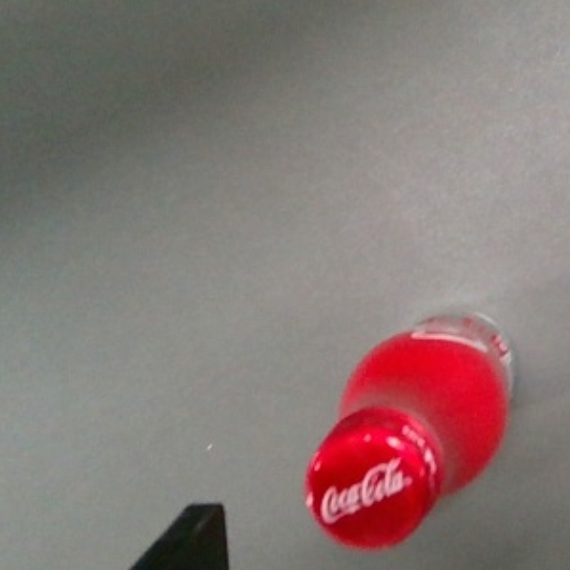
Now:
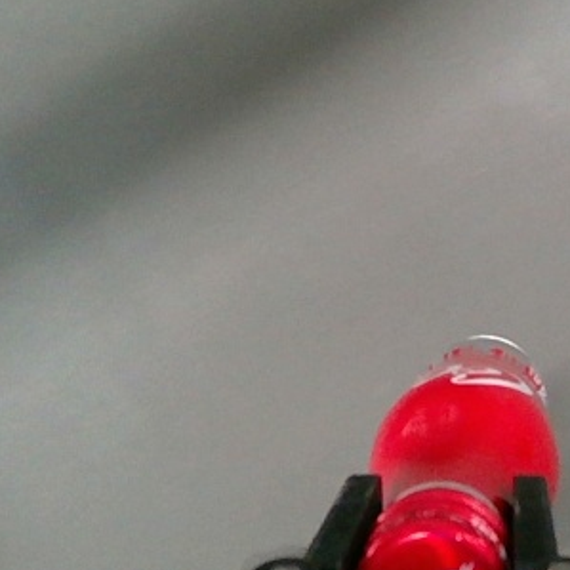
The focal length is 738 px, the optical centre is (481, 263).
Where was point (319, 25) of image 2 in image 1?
out of view
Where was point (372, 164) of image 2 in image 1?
[20, 416]
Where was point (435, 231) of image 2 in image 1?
[118, 536]
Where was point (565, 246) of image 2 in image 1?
out of view
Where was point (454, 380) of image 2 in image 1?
moved
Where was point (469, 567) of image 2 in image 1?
moved
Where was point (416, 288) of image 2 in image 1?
out of view
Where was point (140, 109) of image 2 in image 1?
out of view
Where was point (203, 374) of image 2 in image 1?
out of view
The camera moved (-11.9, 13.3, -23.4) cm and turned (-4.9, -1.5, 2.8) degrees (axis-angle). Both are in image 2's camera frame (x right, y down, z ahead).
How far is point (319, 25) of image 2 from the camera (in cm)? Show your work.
Same point in image 1: out of view, so can't triangulate
Depth ≈ 58.5 cm
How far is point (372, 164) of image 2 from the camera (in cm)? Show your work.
Same point in image 1: (20, 416)
Lens distortion: too large to triangulate
Depth ≈ 59.1 cm
